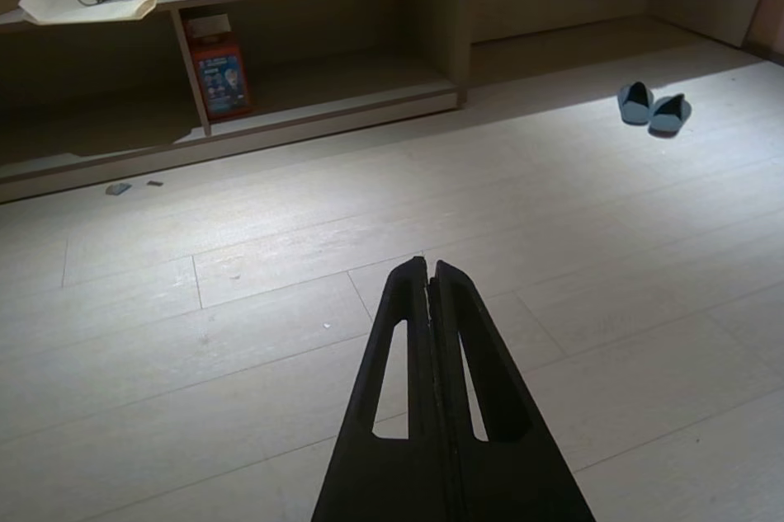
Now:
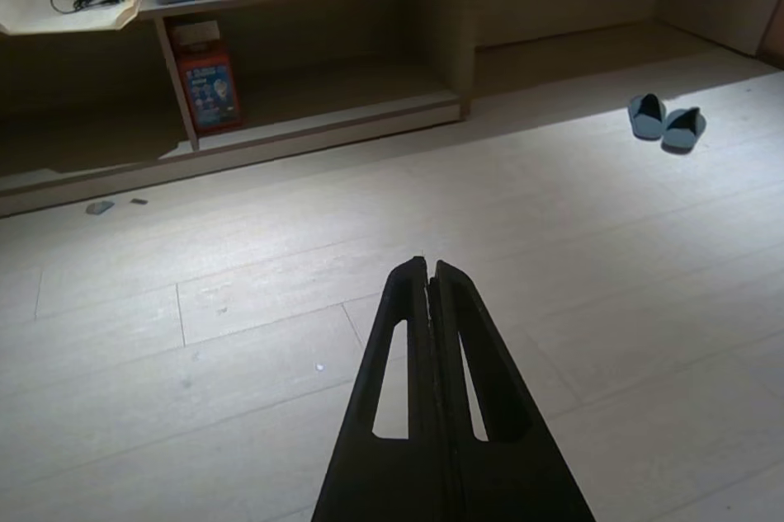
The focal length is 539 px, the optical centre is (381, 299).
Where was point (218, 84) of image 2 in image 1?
[229, 73]
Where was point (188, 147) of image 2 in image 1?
[201, 132]
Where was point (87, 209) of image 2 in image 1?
[107, 191]
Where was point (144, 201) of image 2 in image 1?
[159, 183]
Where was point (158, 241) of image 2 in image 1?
[175, 218]
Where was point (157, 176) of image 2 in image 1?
[171, 160]
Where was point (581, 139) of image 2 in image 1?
[572, 125]
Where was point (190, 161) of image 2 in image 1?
[202, 145]
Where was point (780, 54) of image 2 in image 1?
[764, 45]
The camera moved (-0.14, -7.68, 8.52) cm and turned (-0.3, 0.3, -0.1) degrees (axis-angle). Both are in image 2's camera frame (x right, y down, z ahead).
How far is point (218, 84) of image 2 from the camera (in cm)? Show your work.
In image 1: (229, 73)
Lens distortion: small
Without the rotation = (229, 73) rotated by (0.3, -0.3, 0.1) degrees = (226, 69)
Parallax in y = 69 - 84 = -15 px
Pixels from centre = 69 - 299 = -230 px
Depth = (focal length · move down - pixels from centre · move ahead) / parallax = (539 · (-7.68) - (-230) · 8.52) / (-15) = (-4139.52 - (-1959.6)) / (-15) = -2179.92 / (-15) = 145.3 cm
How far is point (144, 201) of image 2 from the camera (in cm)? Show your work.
In image 1: (159, 183)
Lens distortion: small
Without the rotation = (159, 183) rotated by (0.3, -0.3, 0.1) degrees = (156, 179)
Parallax in y = 179 - 201 = -22 px
Pixels from centre = 179 - 299 = -120 px
Depth = (focal length · move down - pixels from centre · move ahead) / parallax = (539 · (-7.68) - (-120) · 8.52) / (-22) = (-4139.52 - (-1022.4)) / (-22) = -3117.12 / (-22) = 141.7 cm
